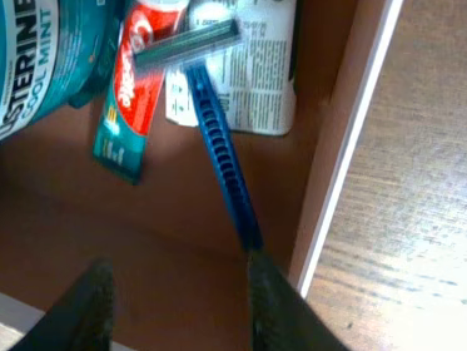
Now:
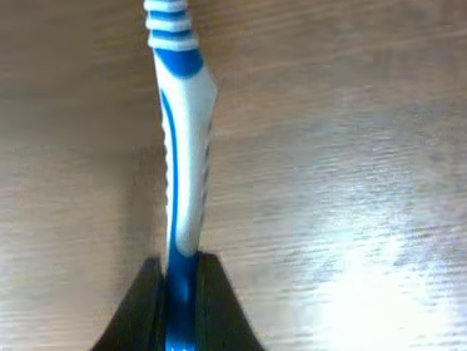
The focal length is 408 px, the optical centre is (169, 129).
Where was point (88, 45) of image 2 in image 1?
out of view
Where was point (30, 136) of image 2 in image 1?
out of view
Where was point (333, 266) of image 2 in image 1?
out of view
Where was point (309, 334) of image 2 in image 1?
out of view
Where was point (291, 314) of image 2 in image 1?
out of view
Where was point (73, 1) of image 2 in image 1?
out of view
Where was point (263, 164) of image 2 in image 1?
out of view
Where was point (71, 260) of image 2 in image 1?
out of view
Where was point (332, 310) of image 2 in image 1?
out of view
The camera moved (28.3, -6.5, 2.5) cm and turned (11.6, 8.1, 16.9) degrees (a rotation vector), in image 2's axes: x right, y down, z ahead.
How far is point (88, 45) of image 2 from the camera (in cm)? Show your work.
Same point in image 1: out of view, so can't triangulate
Depth by eye ≈ 11.4 cm
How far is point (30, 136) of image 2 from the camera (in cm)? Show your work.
Same point in image 1: out of view, so can't triangulate
Depth by eye ≈ 12.4 cm
